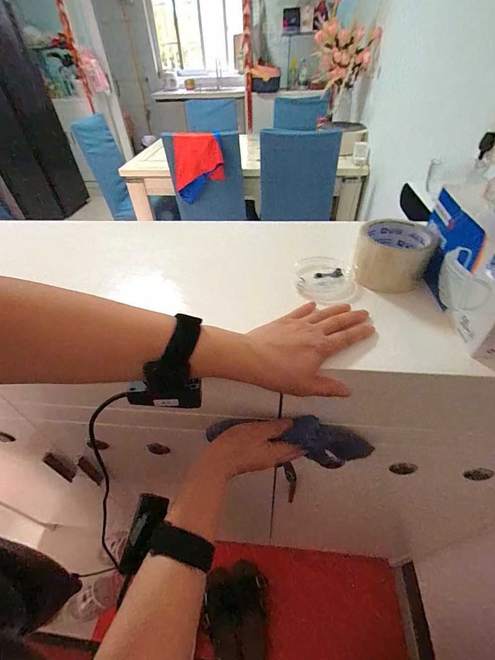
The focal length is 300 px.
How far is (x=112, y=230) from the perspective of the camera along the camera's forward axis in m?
0.556

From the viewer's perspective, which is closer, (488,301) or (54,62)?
(488,301)

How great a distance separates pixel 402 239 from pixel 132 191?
146.2cm

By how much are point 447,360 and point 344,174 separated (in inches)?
53.79

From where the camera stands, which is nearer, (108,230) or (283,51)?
(108,230)

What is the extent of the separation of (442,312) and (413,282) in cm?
5.2

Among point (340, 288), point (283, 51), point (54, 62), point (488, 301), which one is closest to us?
point (488, 301)

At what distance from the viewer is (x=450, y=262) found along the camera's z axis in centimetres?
33.5

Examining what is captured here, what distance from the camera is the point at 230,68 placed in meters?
2.134

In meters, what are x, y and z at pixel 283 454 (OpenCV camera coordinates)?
(0.042, 0.148, 0.350)

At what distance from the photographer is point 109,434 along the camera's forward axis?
0.457m

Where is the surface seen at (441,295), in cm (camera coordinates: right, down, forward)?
(23.0, -4.0, 35.3)

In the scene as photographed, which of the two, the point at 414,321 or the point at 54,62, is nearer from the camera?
the point at 414,321

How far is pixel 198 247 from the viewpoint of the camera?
0.582 m

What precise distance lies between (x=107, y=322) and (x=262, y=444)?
0.707 ft

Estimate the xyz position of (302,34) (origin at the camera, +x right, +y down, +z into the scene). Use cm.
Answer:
(33.4, -178.1, 178.8)

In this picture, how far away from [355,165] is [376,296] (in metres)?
1.327

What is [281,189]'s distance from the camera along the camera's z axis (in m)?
1.462

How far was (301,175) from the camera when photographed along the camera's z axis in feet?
4.594

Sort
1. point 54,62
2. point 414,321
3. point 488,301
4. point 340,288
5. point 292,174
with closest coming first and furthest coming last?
1. point 488,301
2. point 414,321
3. point 340,288
4. point 292,174
5. point 54,62

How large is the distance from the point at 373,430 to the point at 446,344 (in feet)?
0.476

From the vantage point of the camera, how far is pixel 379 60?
1385mm

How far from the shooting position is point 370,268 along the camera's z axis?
379 millimetres
